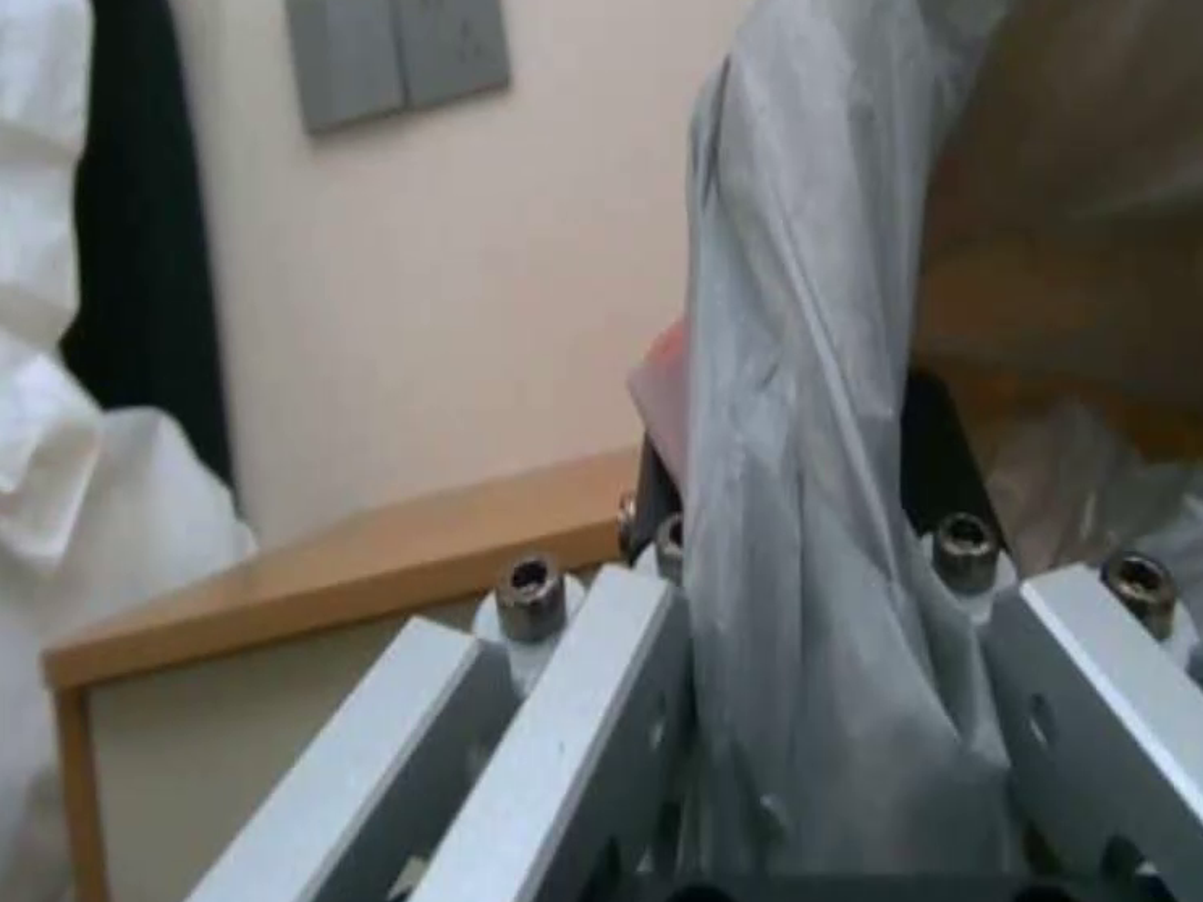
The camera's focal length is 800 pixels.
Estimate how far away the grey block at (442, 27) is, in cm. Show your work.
Actual size ≈ 8.3 cm
Edge pixels: (398, 35), (500, 18)
Size in pixels = √((500 - 398)² + (35 - 18)²) = 103 px
Distance from the camera = focal length · actual size / size in pixels = 800 · 8.3 / 103 = 64.5 cm
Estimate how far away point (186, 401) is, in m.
0.63
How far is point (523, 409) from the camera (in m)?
0.65
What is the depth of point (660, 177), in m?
0.65
